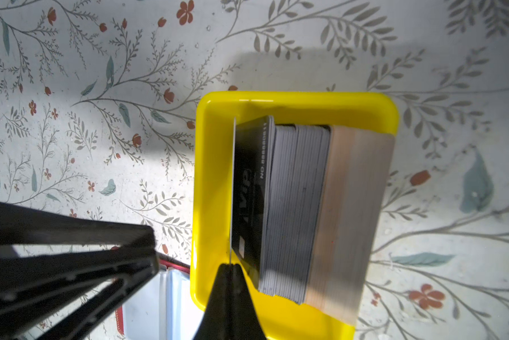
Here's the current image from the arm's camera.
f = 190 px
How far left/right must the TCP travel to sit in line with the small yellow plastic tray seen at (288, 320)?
The horizontal offset in the image from the tool tip to the small yellow plastic tray seen at (288, 320) is 3.5 centimeters to the right.
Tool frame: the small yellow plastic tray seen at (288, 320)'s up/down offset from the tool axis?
In the gripper frame, the vertical correction needed to align with the small yellow plastic tray seen at (288, 320) is 4.7 centimeters down.
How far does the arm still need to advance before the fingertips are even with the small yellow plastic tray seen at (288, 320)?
Depth-wise, along the approach, the small yellow plastic tray seen at (288, 320) lies in front of the fingers by 0.5 centimeters.
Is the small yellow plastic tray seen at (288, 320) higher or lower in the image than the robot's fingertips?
The small yellow plastic tray seen at (288, 320) is lower in the image.
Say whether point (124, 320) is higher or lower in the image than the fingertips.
Point (124, 320) is lower in the image.
